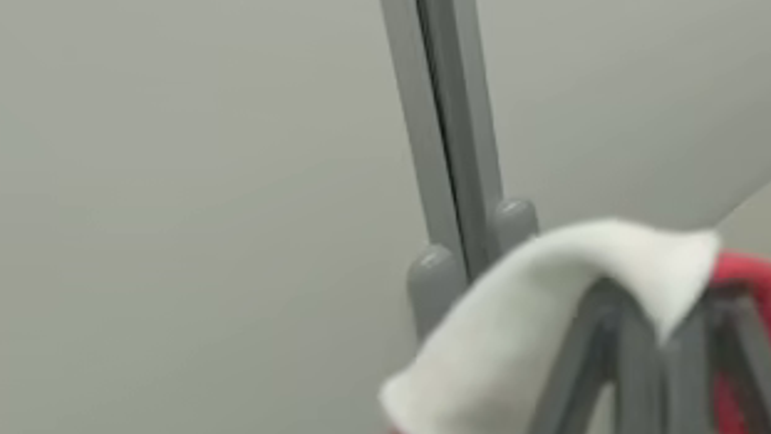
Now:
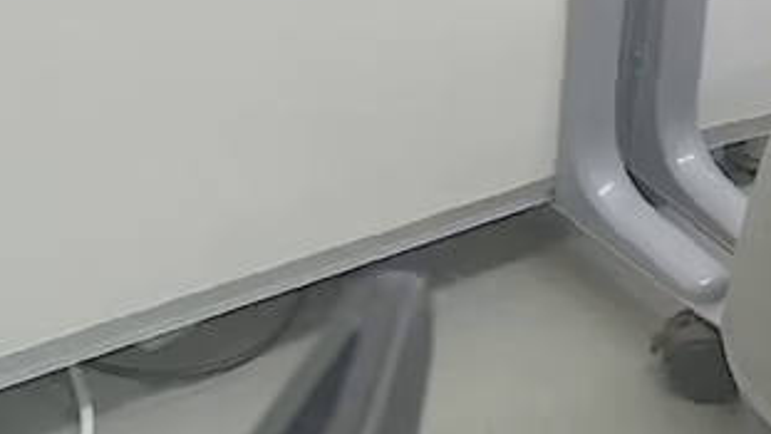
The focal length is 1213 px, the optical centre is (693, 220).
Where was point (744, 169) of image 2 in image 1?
hidden
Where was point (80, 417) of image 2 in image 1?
out of view
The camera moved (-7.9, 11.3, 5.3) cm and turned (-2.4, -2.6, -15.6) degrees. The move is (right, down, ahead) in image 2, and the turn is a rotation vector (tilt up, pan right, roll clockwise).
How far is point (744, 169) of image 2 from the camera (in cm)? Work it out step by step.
Same point in image 1: hidden, so can't triangulate
Depth ≈ 100.1 cm
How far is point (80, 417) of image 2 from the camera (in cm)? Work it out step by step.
Same point in image 1: out of view, so can't triangulate
Depth ≈ 71.4 cm
